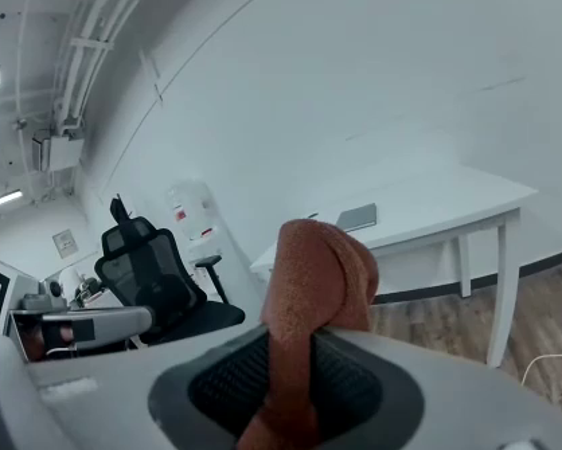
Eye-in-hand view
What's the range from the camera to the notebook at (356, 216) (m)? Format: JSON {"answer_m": 0.779}
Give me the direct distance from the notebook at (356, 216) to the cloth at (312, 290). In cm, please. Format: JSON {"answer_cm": 74.1}
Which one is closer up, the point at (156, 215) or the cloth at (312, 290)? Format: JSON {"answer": "cloth at (312, 290)"}
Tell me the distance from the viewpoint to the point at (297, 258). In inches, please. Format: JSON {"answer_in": 4.1}
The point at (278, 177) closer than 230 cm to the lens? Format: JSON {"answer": true}
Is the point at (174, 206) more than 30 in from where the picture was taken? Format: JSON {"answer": true}
